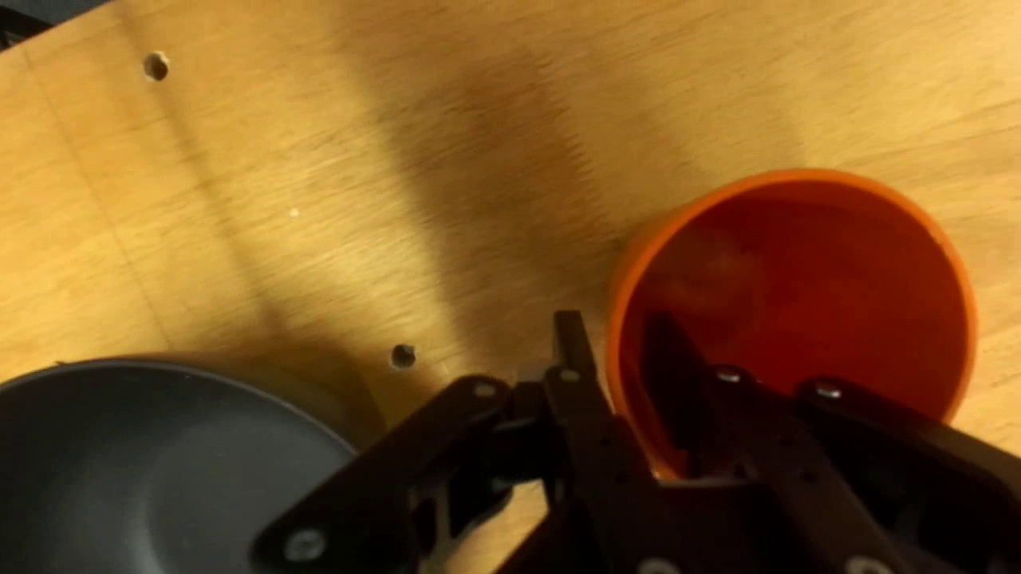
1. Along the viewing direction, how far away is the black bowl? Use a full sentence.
Along the camera's viewing axis, the black bowl is 0.212 m out.
